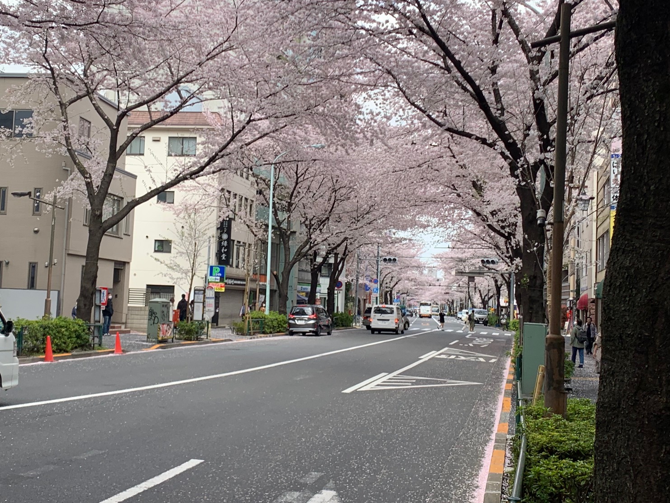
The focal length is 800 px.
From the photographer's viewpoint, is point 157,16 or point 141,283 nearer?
point 157,16

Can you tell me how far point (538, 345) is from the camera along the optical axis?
1544cm

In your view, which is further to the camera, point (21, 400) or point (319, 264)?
point (319, 264)

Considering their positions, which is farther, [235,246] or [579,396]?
[235,246]

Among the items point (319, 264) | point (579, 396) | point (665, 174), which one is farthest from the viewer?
point (319, 264)

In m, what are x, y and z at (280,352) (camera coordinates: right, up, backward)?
(-1.90, -3.48, -27.71)

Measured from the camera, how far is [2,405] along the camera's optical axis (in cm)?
1279

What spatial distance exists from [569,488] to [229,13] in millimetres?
21853

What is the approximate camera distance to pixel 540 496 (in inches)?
216

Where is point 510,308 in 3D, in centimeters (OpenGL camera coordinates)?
(1497, -480, -6896)

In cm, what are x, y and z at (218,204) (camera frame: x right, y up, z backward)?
(-793, 321, -5412)

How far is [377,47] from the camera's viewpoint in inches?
710

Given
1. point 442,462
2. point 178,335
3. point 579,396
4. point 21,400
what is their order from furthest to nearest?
point 178,335 > point 579,396 > point 21,400 > point 442,462

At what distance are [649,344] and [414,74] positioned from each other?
15738 millimetres

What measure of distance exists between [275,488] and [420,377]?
1287cm

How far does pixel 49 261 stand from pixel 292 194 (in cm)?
1726

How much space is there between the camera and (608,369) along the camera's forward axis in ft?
11.0

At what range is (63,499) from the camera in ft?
23.1

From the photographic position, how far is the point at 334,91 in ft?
76.8

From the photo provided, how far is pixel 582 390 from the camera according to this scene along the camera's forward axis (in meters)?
18.6

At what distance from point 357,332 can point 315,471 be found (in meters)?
43.8

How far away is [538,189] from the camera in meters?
17.5

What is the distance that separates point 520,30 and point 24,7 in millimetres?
11287
